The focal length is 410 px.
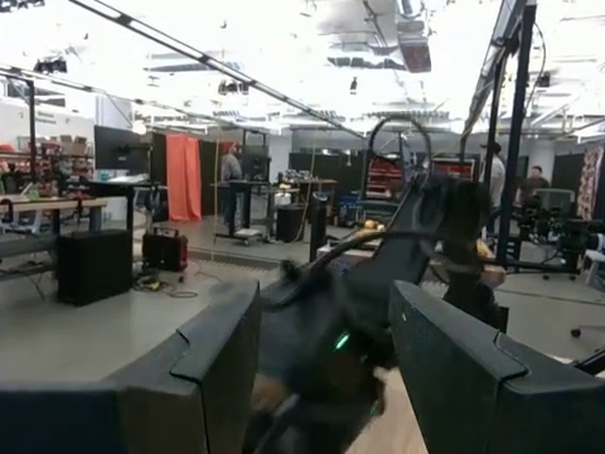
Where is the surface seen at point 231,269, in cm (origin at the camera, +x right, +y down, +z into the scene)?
(-83.6, 49.4, 476.2)

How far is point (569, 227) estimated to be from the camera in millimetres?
1594

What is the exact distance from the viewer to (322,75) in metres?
5.490

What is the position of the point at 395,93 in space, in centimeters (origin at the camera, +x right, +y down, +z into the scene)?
(124.1, -178.7, 553.1)

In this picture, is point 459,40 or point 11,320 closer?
point 11,320

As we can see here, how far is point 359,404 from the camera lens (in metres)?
0.265

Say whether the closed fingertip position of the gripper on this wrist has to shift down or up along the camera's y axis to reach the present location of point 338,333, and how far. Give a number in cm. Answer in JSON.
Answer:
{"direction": "down", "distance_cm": 4.5}

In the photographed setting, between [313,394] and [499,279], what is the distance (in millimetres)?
1489

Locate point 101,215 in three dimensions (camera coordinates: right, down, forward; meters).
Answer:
(-1.923, -0.114, 3.843)

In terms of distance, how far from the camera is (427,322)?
81 mm

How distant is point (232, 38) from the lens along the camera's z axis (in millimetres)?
4959

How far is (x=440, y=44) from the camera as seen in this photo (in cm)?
484.6

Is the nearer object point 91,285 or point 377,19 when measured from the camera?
point 91,285

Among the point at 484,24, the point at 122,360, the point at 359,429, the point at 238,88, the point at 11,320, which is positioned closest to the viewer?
the point at 359,429

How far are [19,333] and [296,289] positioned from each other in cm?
324.9

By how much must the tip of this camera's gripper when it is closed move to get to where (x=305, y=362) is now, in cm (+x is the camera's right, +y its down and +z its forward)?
(-0.6, 5.5, 11.7)

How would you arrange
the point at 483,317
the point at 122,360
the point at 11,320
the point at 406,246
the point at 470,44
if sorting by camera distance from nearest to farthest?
the point at 406,246 < the point at 483,317 < the point at 122,360 < the point at 11,320 < the point at 470,44

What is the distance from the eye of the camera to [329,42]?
508.6 centimetres

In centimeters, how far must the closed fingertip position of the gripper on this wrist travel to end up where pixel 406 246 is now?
28.7

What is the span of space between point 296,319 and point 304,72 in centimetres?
566.9

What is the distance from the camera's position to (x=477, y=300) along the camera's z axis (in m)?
0.621

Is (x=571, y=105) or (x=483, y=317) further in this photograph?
(x=571, y=105)

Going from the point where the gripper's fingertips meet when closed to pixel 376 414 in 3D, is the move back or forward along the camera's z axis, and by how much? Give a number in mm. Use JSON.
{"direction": "forward", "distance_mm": 177}

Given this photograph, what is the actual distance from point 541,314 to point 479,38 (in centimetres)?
307.0

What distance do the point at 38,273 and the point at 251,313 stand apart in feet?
13.451

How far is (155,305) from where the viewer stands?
3476mm

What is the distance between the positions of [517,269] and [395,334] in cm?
188.0
